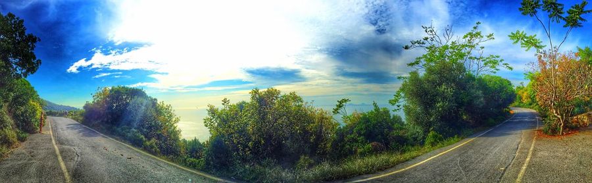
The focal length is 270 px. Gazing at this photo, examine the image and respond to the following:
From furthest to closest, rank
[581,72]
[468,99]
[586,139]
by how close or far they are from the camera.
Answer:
[468,99] > [581,72] > [586,139]

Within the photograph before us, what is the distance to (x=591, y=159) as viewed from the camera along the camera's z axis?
10.2 meters

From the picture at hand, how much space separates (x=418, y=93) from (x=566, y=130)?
9537 mm

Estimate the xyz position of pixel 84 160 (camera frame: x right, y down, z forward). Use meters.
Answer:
(-10.26, 3.37, 13.00)

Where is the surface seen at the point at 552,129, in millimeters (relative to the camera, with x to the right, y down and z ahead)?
(15864, 2336, 16547)

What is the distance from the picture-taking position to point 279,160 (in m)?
15.4

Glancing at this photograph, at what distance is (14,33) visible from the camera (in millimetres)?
19359

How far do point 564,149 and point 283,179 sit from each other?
13.0m

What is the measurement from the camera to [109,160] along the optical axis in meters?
13.6

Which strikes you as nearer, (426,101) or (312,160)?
(312,160)

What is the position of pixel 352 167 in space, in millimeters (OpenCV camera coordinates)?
(2304, 3077, 10852)

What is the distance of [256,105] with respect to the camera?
1584 centimetres

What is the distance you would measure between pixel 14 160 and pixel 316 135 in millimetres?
15358

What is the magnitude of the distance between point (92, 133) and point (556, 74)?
3730 centimetres

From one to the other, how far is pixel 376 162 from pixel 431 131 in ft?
40.2

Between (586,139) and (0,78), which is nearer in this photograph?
(586,139)

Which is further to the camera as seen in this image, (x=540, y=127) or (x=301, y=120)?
(x=540, y=127)

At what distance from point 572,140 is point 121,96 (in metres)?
37.3

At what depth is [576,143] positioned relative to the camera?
13.0m

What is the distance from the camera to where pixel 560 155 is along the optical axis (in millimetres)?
11344

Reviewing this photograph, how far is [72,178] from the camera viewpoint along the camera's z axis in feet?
33.3

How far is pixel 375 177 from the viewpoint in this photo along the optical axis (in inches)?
404

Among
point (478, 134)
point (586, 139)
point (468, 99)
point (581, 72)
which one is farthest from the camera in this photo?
point (468, 99)
